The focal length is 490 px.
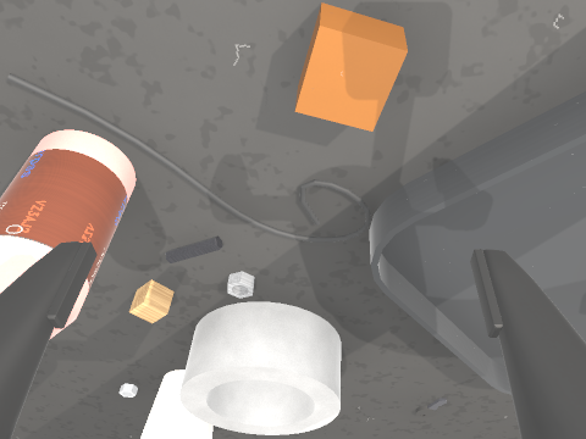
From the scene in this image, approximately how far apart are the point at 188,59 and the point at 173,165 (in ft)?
0.20

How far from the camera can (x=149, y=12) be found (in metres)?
0.20

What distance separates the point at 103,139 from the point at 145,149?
2.1 centimetres

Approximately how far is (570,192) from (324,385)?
0.620 ft

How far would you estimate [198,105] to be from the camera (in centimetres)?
23.0

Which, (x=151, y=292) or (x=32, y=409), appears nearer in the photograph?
(x=151, y=292)

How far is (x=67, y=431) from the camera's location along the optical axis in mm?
537

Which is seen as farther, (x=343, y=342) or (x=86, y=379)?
(x=86, y=379)

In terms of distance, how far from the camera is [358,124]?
20.7 cm

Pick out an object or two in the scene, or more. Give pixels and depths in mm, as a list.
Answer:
- bottle [42,216]: 208 mm
- block [349,67]: 188 mm
- cube [151,301]: 323 mm
- tray [567,218]: 259 mm
- nut [241,284]: 314 mm

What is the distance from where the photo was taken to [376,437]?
504mm

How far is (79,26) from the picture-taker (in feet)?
0.68

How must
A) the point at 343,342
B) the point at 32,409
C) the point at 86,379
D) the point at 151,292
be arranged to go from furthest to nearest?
the point at 32,409, the point at 86,379, the point at 343,342, the point at 151,292

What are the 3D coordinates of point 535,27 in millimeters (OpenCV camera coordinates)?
(96, -76, 190)

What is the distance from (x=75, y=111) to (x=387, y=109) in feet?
0.48

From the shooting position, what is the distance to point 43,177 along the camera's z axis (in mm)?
222

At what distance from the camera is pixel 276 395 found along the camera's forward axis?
15.36 inches

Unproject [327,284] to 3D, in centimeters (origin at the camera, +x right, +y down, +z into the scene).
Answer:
(2.3, 4.3, 32.2)
